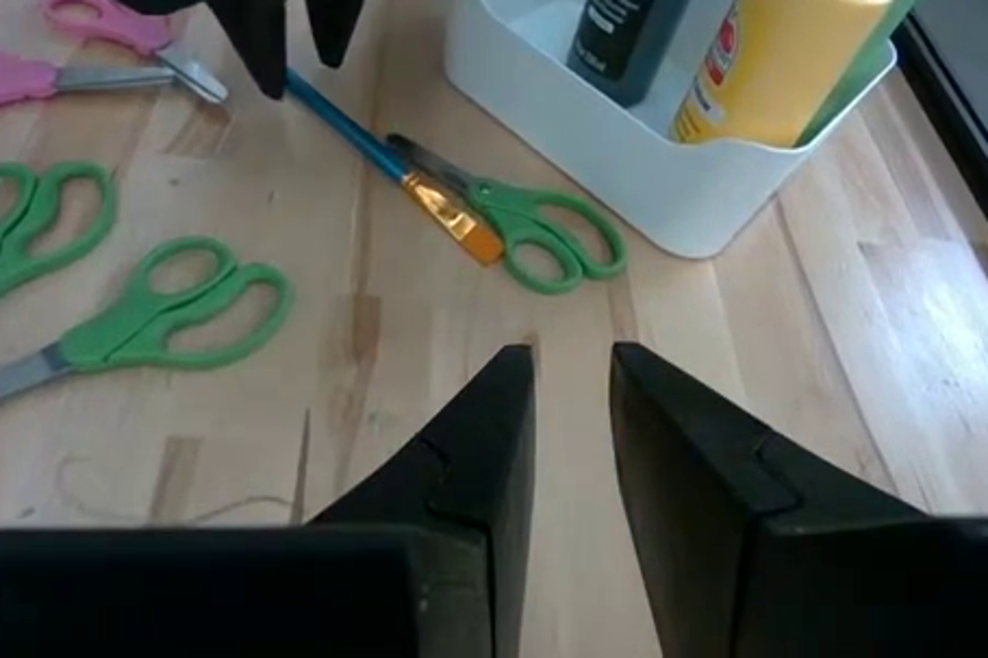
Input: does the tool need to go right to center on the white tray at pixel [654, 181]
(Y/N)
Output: Y.
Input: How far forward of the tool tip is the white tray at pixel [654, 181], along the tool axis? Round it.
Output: 21 cm more.
